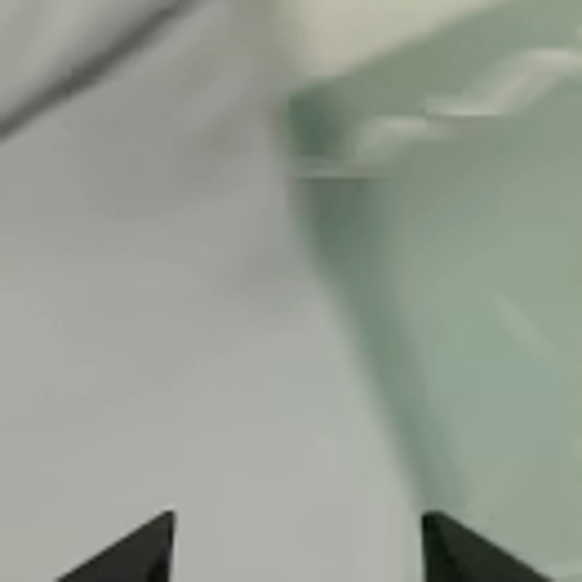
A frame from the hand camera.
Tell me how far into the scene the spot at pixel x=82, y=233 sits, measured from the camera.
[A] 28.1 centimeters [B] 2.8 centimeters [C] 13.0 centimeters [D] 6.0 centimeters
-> [A]
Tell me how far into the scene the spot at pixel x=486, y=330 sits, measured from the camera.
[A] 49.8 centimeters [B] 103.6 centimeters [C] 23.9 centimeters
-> [C]
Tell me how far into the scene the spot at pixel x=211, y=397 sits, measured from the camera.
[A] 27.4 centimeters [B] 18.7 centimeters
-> [A]
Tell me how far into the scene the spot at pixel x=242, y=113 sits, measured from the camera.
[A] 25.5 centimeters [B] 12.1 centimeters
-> [A]
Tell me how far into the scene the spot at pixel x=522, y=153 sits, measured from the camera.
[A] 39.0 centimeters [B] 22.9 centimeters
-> [B]
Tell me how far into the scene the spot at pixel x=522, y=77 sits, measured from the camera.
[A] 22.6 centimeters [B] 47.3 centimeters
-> [A]
